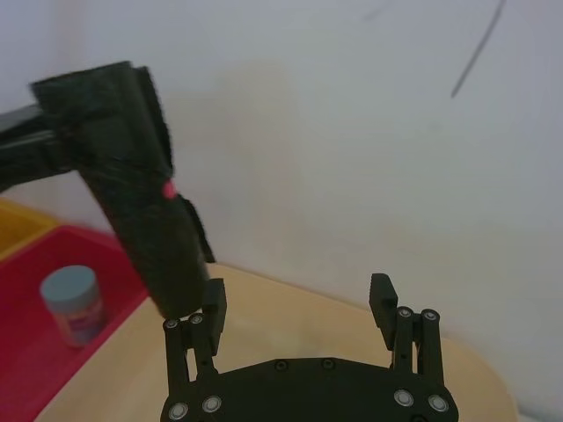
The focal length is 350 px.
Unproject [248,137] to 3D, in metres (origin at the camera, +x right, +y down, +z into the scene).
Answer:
(-0.033, -0.069, 0.324)

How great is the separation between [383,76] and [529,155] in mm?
118

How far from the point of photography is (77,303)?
0.338m

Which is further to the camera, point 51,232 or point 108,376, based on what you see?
point 51,232

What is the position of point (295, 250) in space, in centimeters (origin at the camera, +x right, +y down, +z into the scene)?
(1.2, 4.2, 36.9)

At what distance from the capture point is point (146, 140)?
0.573ft

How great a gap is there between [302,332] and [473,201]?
0.229m

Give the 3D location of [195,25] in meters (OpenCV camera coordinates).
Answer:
(-0.073, -0.156, 0.287)

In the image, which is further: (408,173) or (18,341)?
(18,341)

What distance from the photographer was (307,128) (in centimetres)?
29.8

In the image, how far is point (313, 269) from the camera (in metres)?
0.372

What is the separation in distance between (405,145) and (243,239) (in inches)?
7.94

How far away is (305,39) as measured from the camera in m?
0.262

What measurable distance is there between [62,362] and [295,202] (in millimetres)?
293

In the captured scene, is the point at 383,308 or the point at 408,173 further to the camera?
the point at 408,173

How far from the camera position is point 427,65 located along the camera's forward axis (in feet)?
0.787

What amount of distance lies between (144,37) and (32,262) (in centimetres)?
29.8

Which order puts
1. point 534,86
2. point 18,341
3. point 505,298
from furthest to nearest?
point 18,341, point 505,298, point 534,86

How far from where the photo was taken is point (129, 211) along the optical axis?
0.186 meters

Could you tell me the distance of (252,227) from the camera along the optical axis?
376 millimetres

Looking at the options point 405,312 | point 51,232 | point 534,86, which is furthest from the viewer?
point 51,232

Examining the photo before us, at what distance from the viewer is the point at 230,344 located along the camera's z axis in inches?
15.36

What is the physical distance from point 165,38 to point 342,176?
19.8 cm
